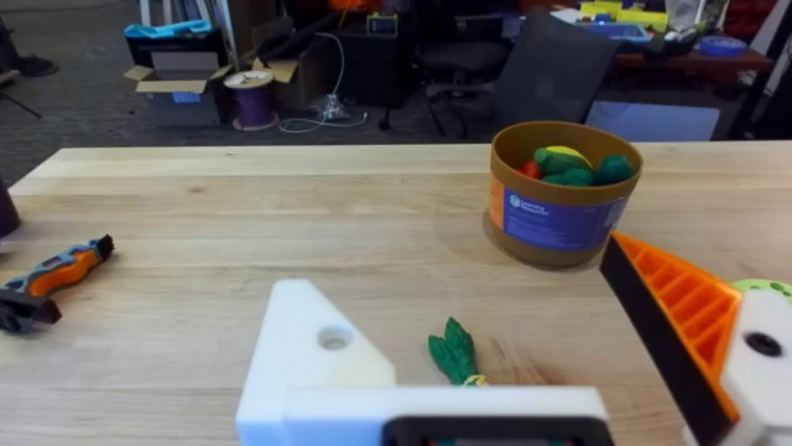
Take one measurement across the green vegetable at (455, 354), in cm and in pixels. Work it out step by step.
Real size ≈ 3.3 cm
Endpoints: (435, 362), (475, 348)
Size in the image = √((475 - 435)² + (362 - 348)²) = 42 px
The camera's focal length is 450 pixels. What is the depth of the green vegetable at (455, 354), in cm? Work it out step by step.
Depth = focal length × real size / size in the image = 450 × 3.3 / 42 = 35.4 cm
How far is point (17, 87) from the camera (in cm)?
360.6
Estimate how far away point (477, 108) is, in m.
3.076
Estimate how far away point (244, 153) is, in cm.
65.1
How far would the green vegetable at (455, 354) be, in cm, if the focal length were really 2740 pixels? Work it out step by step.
Depth = focal length × real size / size in the image = 2740 × 3.3 / 42 = 215.3 cm
